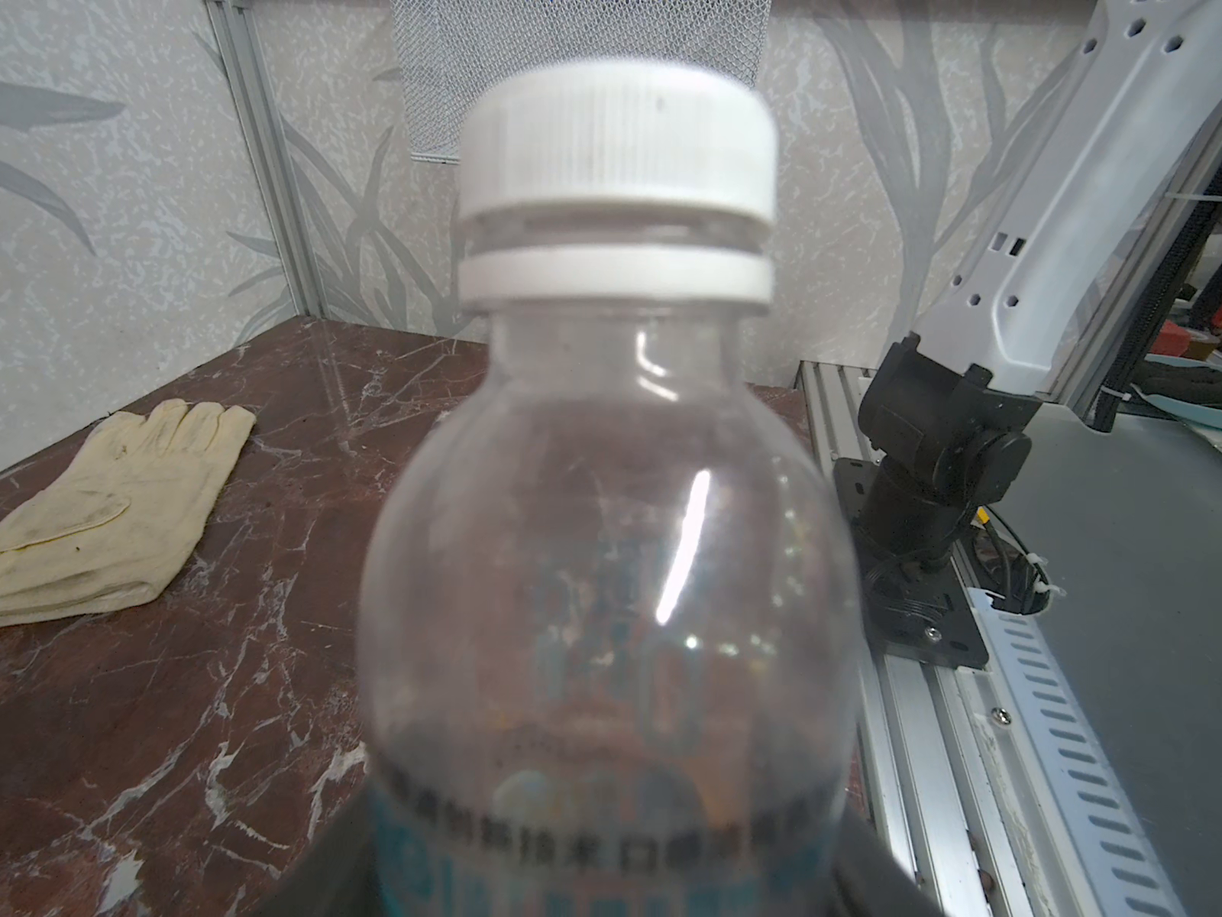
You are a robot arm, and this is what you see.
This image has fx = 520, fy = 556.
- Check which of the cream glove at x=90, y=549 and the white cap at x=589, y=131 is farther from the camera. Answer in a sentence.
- For the cream glove at x=90, y=549 versus the white cap at x=589, y=131, the deeper object is the cream glove.
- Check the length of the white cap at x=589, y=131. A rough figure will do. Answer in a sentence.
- At its longest, the white cap at x=589, y=131 measures roughly 3 cm.
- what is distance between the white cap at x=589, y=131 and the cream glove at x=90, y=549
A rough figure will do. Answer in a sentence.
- The vector from the white cap at x=589, y=131 to the cream glove at x=90, y=549 has a length of 51 cm.
